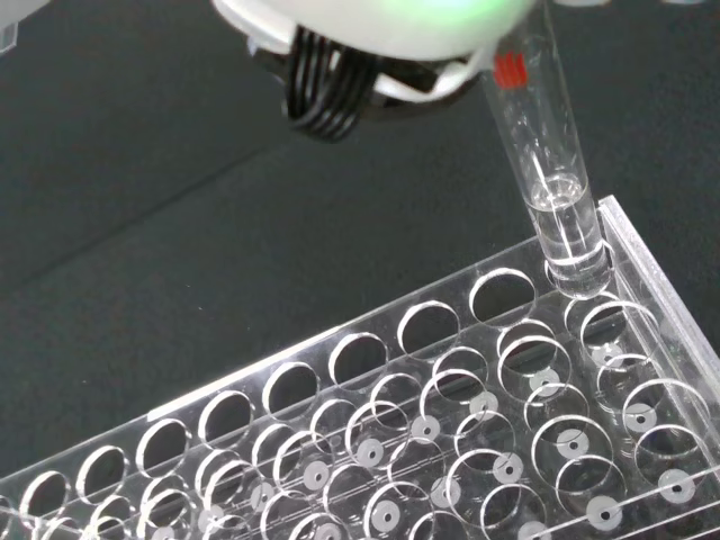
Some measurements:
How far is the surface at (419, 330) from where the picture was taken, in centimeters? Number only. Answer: 29.0
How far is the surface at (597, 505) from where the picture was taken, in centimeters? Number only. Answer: 22.8
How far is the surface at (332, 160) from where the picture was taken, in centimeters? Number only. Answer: 36.9
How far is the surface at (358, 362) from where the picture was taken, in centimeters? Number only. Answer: 29.3
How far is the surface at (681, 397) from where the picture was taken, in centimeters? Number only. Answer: 23.4
